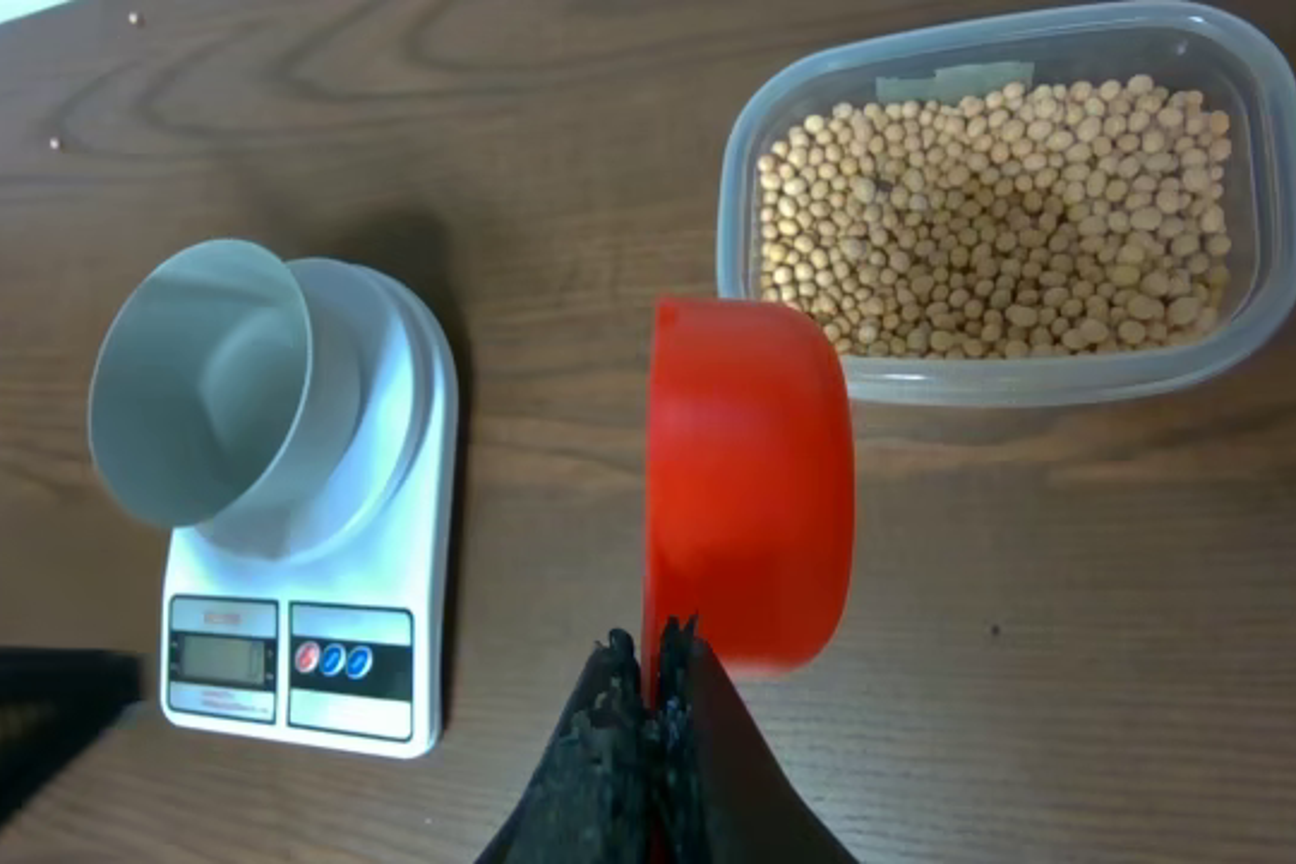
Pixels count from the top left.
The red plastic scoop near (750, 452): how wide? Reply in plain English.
Maybe 3.0 centimetres.
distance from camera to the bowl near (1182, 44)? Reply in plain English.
22.6 centimetres, roughly.
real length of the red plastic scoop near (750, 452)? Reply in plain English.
Looks like 5.5 centimetres.
